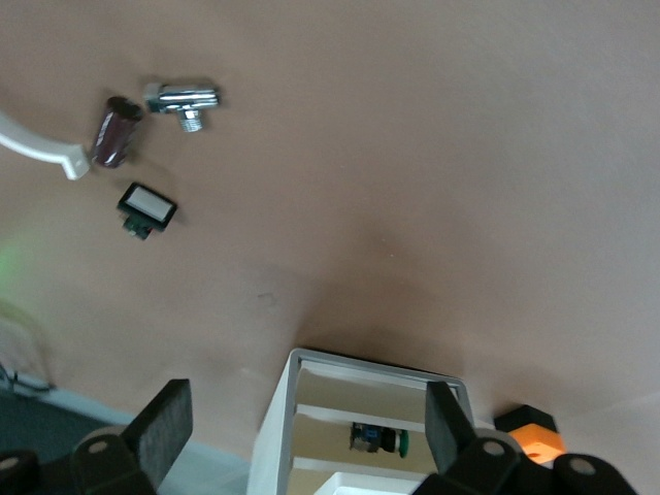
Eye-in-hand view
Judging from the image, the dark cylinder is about 6.5 centimeters long.
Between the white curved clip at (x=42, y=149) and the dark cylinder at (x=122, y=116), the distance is 10.1 centimeters.
